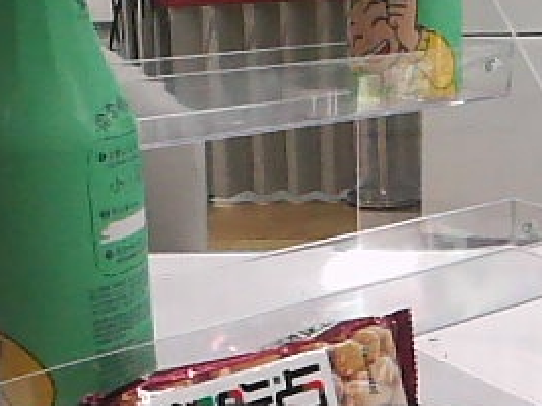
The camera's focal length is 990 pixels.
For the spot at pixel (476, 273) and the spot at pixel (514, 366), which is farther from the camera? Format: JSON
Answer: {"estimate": "spot at pixel (514, 366)"}
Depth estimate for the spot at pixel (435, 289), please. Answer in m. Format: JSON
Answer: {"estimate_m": 0.473}
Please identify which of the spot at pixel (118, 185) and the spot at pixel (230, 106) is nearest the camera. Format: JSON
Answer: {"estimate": "spot at pixel (118, 185)"}
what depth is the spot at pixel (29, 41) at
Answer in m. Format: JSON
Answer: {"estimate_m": 0.365}
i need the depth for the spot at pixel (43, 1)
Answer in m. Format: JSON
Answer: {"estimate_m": 0.363}
